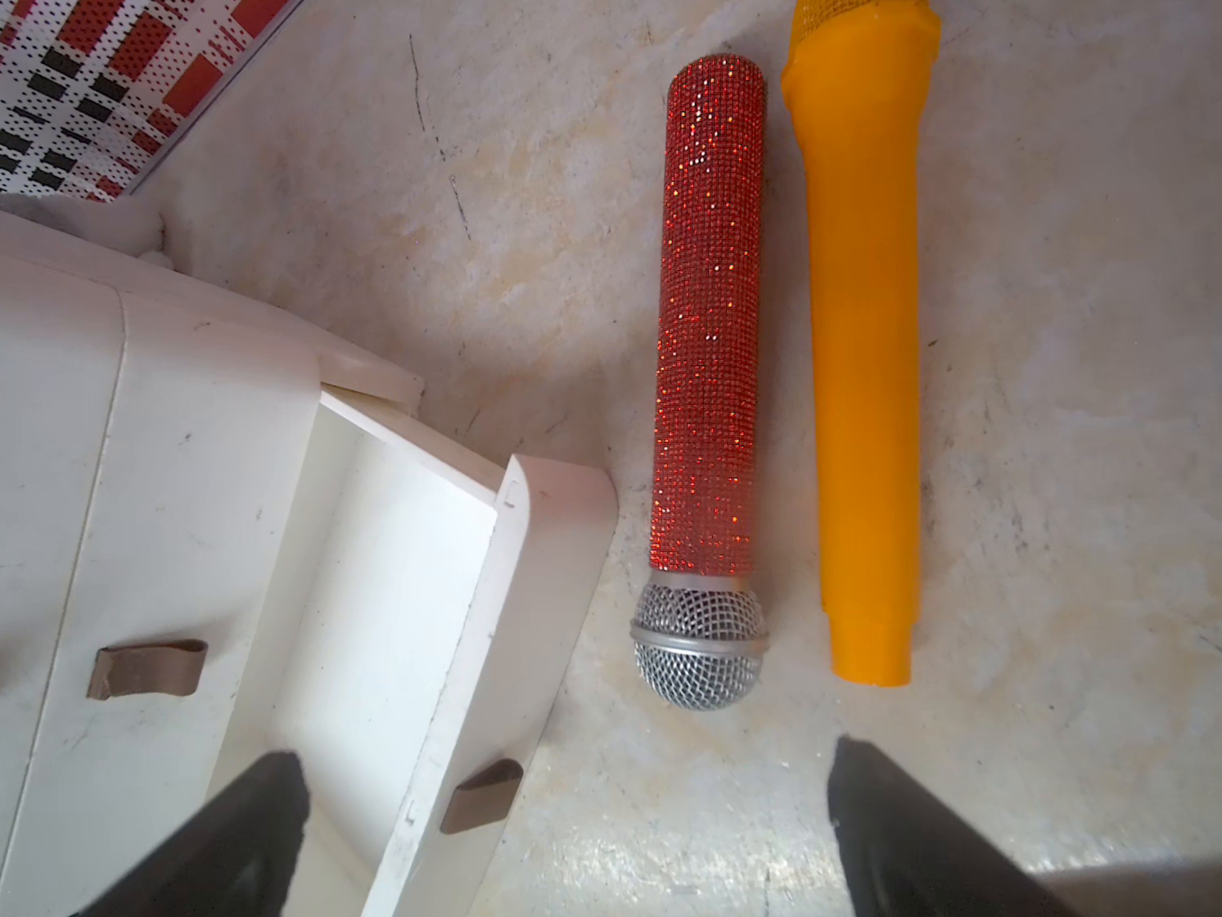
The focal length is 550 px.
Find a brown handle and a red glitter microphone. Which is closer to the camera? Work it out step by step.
Brown handle: at (160, 666), depth ≈ 21.3 cm
Red glitter microphone: at (700, 632), depth ≈ 19.3 cm
Comparison: 19.3 < 21.3
Closer to the camera: red glitter microphone
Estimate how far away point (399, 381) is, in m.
0.292
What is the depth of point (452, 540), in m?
0.304
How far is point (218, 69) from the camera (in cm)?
50.6
